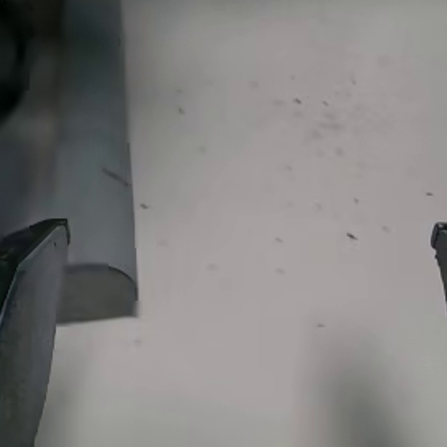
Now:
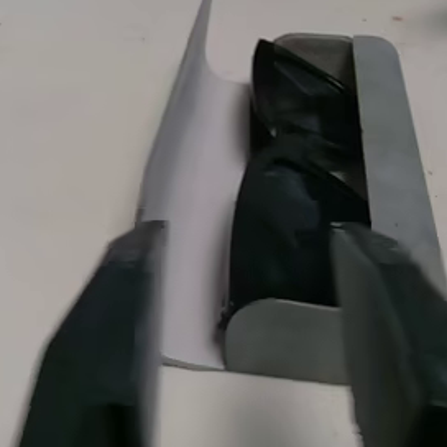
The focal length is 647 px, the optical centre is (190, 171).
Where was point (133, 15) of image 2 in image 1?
out of view
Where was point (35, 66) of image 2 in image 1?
out of view
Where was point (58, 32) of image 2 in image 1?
out of view
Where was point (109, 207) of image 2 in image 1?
out of view
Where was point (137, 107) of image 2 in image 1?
out of view
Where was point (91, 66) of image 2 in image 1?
out of view
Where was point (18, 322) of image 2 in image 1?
out of view
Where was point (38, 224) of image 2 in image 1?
out of view
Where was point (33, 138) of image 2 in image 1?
out of view
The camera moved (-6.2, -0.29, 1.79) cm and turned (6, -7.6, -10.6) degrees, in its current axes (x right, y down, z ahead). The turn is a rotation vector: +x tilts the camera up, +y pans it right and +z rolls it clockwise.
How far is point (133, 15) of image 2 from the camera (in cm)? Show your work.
Match in image 1: out of view, so can't triangulate
Depth by eye ~ 34.3 cm
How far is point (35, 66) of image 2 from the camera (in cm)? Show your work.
Match in image 1: out of view, so can't triangulate
Depth by eye ~ 30.0 cm
